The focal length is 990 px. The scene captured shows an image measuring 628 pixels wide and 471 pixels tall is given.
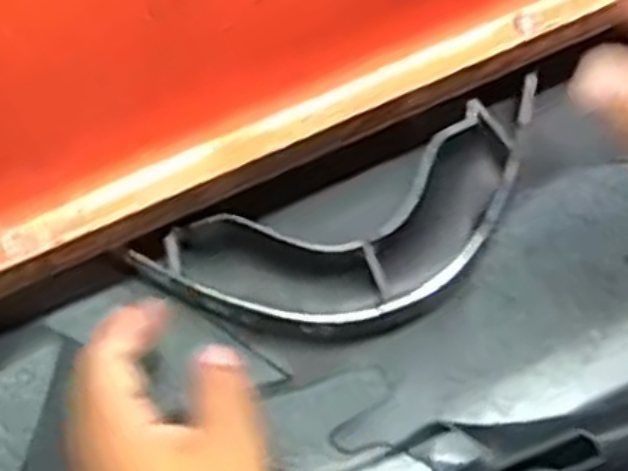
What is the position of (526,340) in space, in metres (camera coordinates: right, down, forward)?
(0.110, 0.054, 0.501)

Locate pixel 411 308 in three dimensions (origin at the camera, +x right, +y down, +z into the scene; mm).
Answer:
(50, 37, 498)

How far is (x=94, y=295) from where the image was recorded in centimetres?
52.2

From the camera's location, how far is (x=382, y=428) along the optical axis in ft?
1.585

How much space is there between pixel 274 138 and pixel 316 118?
0.074ft

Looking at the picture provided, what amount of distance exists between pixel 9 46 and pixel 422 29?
196 millimetres

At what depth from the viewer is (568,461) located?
1.531 feet

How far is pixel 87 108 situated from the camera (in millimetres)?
428

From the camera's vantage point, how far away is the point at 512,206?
533 millimetres

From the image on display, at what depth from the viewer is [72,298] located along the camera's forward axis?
0.518 metres

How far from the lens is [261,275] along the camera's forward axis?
20.55 inches

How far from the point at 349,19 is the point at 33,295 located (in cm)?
20.4

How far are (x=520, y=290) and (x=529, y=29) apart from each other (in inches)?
5.30

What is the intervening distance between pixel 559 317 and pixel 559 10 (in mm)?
158

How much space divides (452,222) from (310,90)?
107 millimetres

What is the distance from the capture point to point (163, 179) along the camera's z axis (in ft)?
1.539

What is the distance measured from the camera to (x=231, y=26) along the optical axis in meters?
0.419

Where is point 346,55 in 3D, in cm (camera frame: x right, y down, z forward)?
(1.6, -8.5, 46.5)
